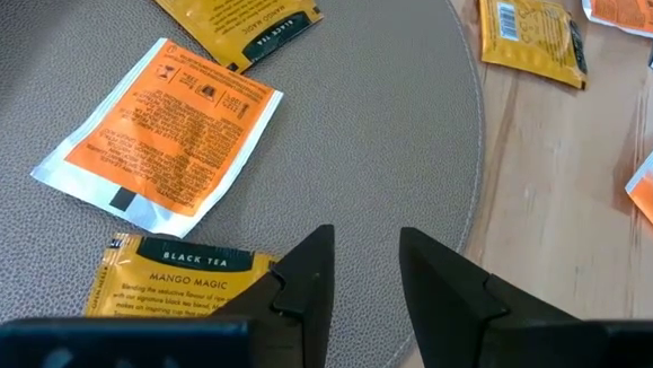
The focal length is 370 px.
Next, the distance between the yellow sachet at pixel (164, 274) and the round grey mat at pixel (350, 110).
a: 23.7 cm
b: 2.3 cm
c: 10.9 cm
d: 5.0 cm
c
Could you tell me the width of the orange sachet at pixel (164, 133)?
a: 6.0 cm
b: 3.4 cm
a
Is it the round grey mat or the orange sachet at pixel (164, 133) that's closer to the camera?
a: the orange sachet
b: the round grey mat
a
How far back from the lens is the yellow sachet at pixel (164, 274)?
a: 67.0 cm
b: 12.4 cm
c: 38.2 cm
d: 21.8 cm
b
